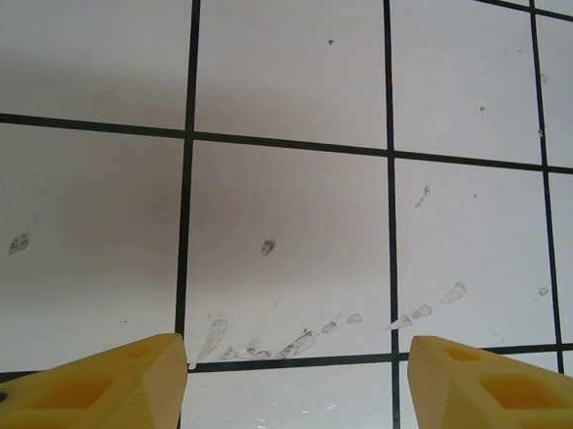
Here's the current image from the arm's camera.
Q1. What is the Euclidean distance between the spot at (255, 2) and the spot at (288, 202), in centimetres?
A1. 10.0 cm

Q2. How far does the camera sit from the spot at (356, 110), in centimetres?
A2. 19.6 cm

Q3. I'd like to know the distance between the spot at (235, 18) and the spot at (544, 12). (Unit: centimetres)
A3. 19.4 cm

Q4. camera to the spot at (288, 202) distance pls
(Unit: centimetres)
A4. 18.1 cm

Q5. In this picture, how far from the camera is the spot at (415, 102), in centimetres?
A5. 20.5 cm

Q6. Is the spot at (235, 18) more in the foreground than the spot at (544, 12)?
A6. Yes

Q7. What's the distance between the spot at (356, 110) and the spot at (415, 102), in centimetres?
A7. 3.5 cm

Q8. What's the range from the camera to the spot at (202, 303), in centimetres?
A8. 16.6 cm

